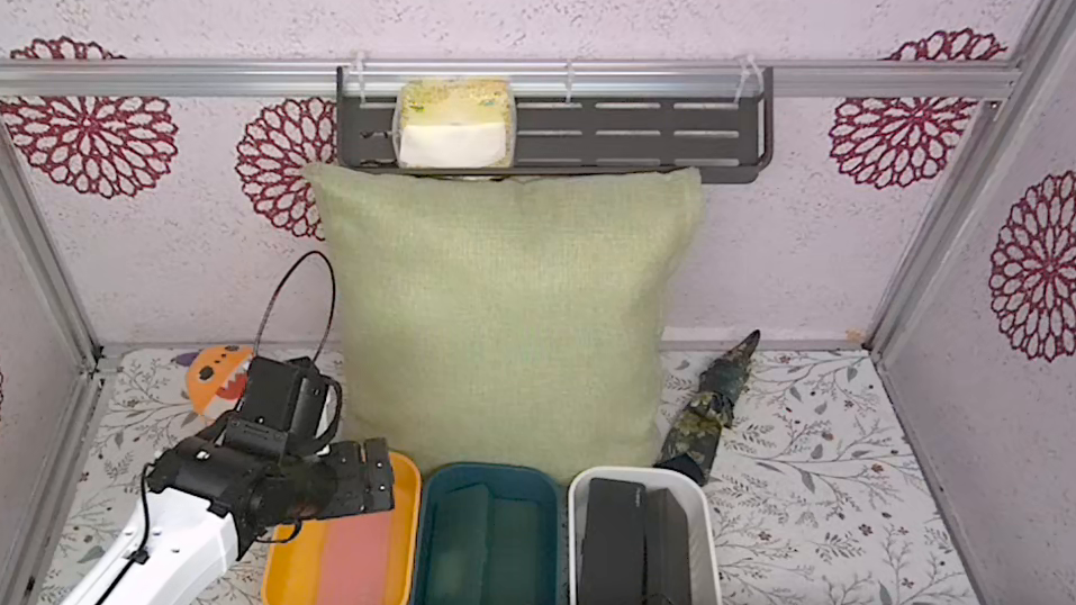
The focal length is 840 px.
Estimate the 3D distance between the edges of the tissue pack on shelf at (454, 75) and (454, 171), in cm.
10.8
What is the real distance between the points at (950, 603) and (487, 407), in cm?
58.7
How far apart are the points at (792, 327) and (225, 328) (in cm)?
85.5
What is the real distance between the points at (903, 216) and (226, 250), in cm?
91.7
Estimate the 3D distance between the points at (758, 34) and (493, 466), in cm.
57.5
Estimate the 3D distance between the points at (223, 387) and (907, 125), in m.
0.915
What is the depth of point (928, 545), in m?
1.027
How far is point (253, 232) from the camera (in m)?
1.127
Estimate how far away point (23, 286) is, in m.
1.124
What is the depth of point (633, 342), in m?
0.924
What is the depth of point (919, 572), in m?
1.009
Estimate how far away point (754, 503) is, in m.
1.065
